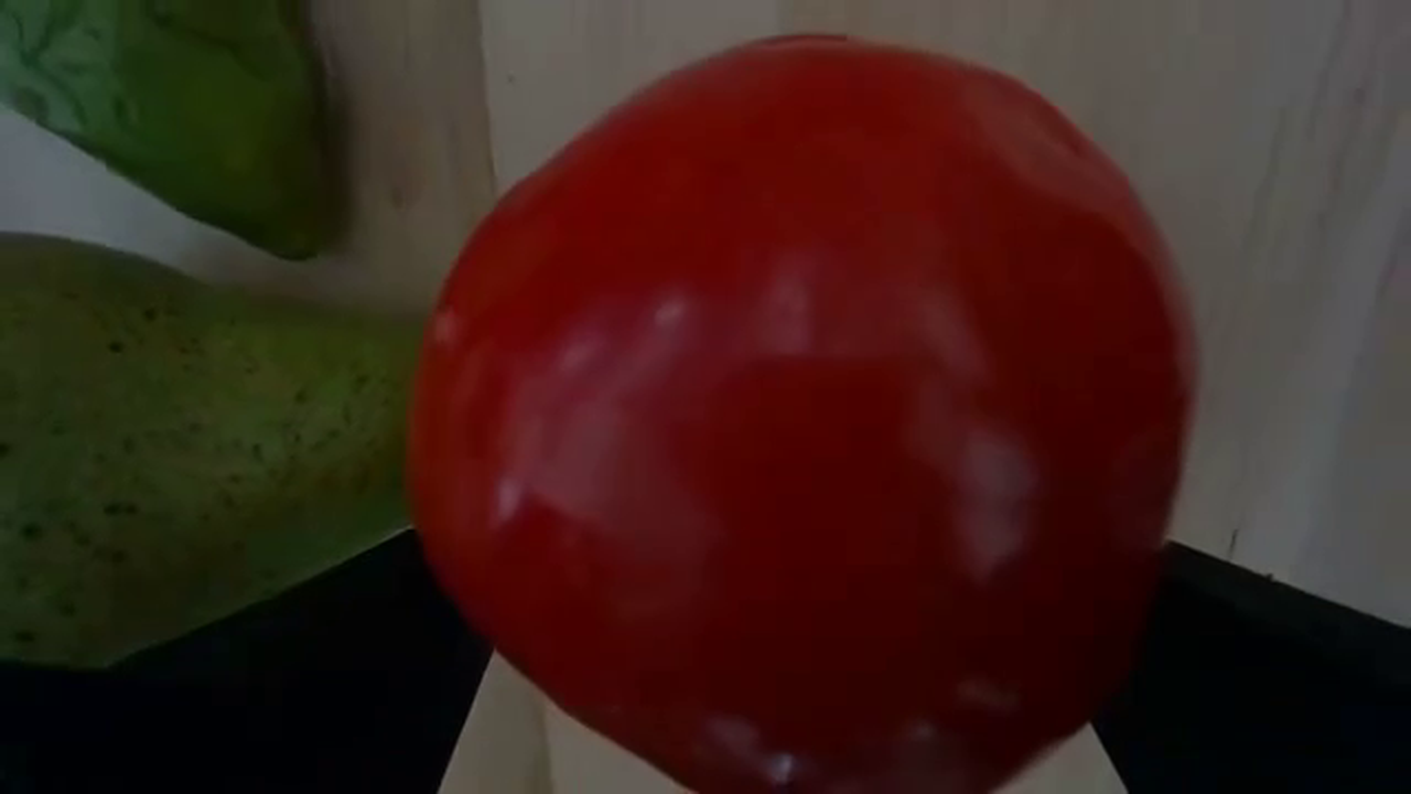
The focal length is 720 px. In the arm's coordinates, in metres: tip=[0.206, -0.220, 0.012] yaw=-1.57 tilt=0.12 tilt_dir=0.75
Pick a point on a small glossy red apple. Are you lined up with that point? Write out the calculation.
Small glossy red apple: pixel (805, 409)
Spot straight below the gripper: (776, 528)
Gap right in the picture ≈ 0.002 m
Gap up in the picture ≈ 0.031 m
Picture right, in the arm's axes = (cos(yaw), sin(yaw)) = (cos(-1.57), sin(-1.57)) = (0.001, -1.000)
Picture up, in the arm's axes = (-sin(yaw), cos(yaw)) = (1.000, 0.001)
Move = gap right × picture right + gap up × picture up = 0.002 × (0.001, -1.000) + 0.031 × (1.000, 0.001) = (0.031, -0.002) m
Goal = tip + move = (0.206, -0.220) + (0.031, -0.002) = (0.237, -0.222) m
Length of the move = √(0.031² + (-0.002)²) = 0.031 m
Lined up (within 0.02 m)? 0.031 ≥ 0.02, so no
